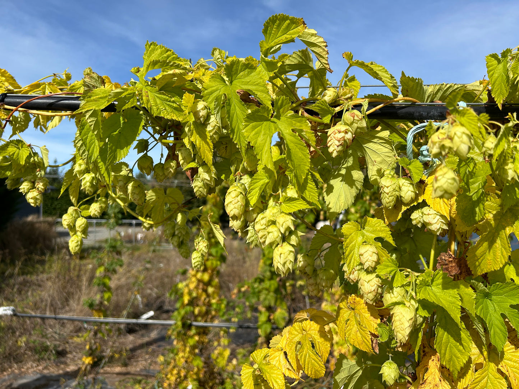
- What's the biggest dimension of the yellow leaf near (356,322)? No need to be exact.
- Approximately 0.07 m
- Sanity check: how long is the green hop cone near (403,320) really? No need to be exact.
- Approximately 0.04 m
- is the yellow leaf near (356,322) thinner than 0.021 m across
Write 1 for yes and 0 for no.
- 0
